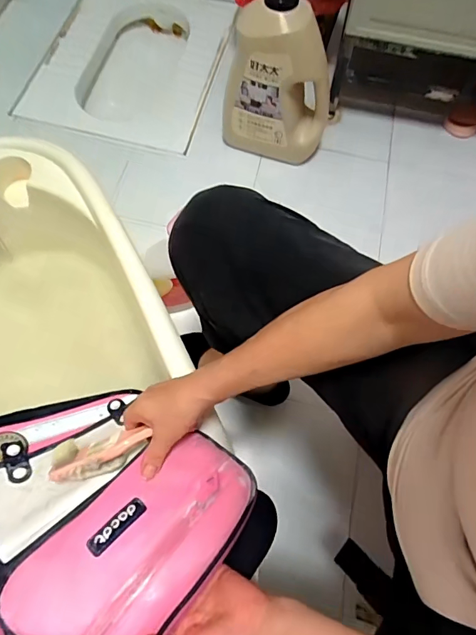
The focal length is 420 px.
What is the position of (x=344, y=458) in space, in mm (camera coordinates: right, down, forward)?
(180, 236, 729)

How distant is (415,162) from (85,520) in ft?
3.282

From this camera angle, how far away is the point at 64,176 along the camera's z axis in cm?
68.1

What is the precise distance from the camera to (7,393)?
2.638ft

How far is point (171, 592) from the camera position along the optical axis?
377 millimetres

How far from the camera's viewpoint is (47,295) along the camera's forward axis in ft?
2.665

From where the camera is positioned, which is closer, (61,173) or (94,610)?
(94,610)

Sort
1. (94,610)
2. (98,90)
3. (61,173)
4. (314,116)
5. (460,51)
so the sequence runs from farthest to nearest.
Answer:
(98,90) → (314,116) → (460,51) → (61,173) → (94,610)

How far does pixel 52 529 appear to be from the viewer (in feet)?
1.485

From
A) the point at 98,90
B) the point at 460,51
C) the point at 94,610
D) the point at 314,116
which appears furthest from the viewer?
the point at 98,90

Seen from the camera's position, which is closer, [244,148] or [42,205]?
[42,205]

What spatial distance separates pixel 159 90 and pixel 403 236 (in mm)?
817

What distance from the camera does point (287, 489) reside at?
2.351 feet

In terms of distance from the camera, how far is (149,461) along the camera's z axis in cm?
45.6

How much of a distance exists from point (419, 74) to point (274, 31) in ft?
1.183

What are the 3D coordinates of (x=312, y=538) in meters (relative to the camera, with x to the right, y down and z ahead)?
(0.121, 0.354, 0.702)

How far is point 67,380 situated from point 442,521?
2.357 feet

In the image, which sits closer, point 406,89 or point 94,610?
point 94,610

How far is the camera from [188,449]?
18.50 inches

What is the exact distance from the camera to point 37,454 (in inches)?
21.54

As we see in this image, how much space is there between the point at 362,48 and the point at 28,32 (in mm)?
829

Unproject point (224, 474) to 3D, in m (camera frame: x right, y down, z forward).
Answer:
(-0.013, 0.155, 0.432)

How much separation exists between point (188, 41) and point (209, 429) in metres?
1.141
